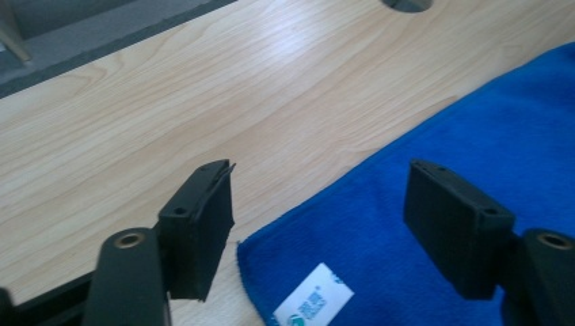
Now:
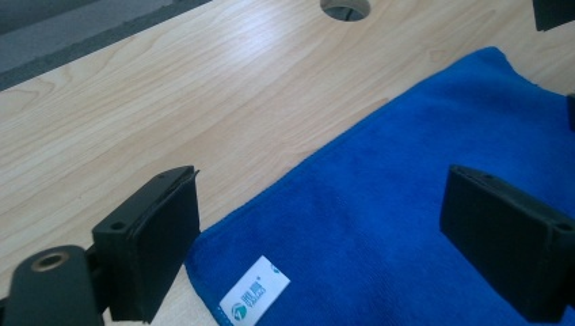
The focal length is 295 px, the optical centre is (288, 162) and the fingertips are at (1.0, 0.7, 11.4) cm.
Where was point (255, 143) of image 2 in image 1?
[311, 138]
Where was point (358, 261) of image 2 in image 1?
[430, 277]
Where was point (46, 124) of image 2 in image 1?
[98, 109]
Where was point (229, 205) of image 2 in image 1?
[284, 204]
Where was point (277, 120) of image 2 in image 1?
[334, 115]
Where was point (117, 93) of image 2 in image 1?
[167, 80]
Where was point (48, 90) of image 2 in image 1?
[100, 76]
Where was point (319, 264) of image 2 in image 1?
[385, 276]
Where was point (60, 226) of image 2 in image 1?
[109, 215]
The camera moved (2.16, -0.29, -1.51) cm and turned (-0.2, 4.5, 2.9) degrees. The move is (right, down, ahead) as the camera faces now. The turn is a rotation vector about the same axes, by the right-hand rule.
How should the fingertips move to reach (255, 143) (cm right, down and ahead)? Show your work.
Match in image 1: (311, 138)
Lens distortion: small
Corrected for the turn = (311, 138) rotated by (0.2, -4.5, -2.9) degrees = (287, 136)
Disparity in x = 287 − 255 = 32 px
Pixels from centre = 287 − 288 = -1 px
Depth = (focal length × move right − pixels from centre × move ahead) / disparity = (295 × 2.16 − (-1) × (-1.51)) / 32 = (637.2 − 1.51) / 32 = 635.69 / 32 = 19.9 cm
Right of the camera = (x − centre x) × depth / focal length = (255 − 288) × 19.9 / 295 = -2.2 cm
Down from the camera = (y − centre y) × depth / focal length = (143 − 162) × 19.9 / 295 = -1.3 cm
Offset = (right, down, depth) − fingertips = (-2.2, -1.3, 19.9) − (1.0, 0.7, 11.4) = (-3.2, -2.0, 8.5) cm
Between the fingers? no
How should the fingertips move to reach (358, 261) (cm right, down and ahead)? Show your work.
Match in image 1: (430, 277)
Lens distortion: small
Corrected for the turn = (430, 277) rotated by (0.2, -4.5, -2.9) degrees = (408, 265)
Disparity in x = 408 − 358 = 50 px
Pixels from centre = 408 − 288 = 120 px
Depth = (focal length × move right − pixels from centre × move ahead) / disparity = (295 × 2.16 − 120 × (-1.51)) / 50 = (637.2 − (-181.2)) / 50 = 818.4 / 50 = 16.4 cm
Right of the camera = (x − centre x) × depth / focal length = (358 − 288) × 16.4 / 295 = 3.9 cm
Down from the camera = (y − centre y) × depth / focal length = (261 − 162) × 16.4 / 295 = 5.5 cm
Offset = (right, down, depth) − fingertips = (3.9, 5.5, 16.4) − (1.0, 0.7, 11.4) = (2.9, 4.8, 5.0) cm
Between the fingers? no
